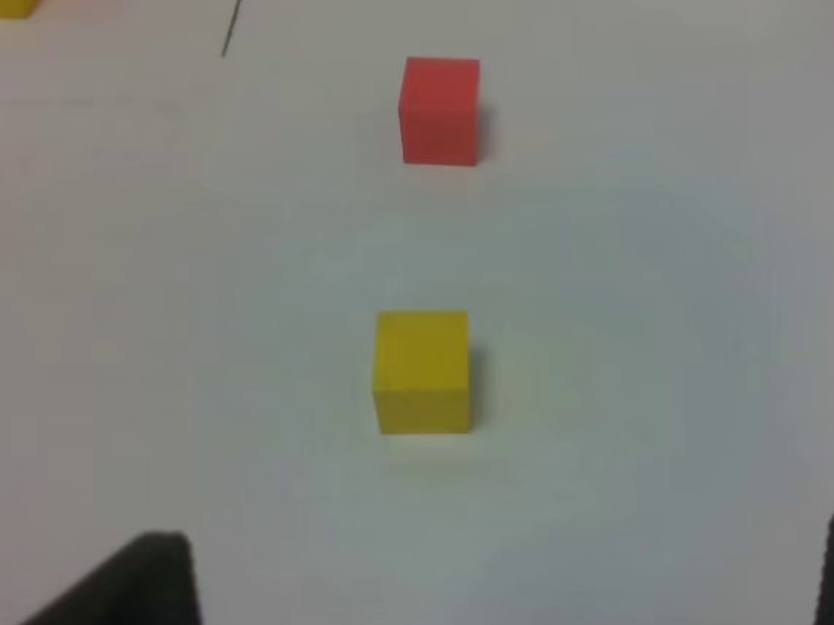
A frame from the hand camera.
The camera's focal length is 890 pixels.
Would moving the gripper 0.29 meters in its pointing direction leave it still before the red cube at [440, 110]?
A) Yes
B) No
A)
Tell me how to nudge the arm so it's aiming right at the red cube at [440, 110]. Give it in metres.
left: 0.007 meters, up: 0.008 meters
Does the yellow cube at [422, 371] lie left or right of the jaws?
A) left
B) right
A)
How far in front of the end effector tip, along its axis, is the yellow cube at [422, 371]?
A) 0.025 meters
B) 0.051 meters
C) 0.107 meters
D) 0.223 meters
D)
